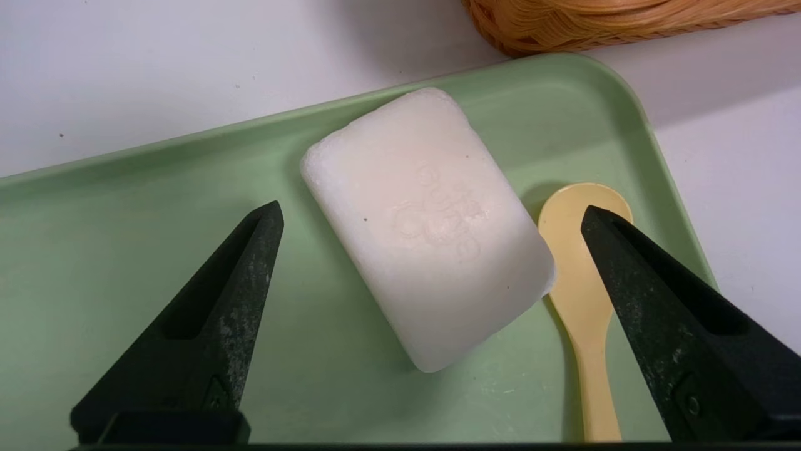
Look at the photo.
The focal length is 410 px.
Prompt: open gripper how much for the white block? Report lengths in millimetres.
Response: 59

Prompt: Along whichever side is longest, how long is the white block? Report lengths in millimetres.
Response: 84

Prompt: please estimate depth for the white block
Report lengths in millimetres.
Response: 133

Prompt: what depth is the green tray at
Report lengths in millimetres.
Response: 145

Prompt: From this vantage point, how far off is the yellow spoon? Report lengths in millimetres.
Response: 157

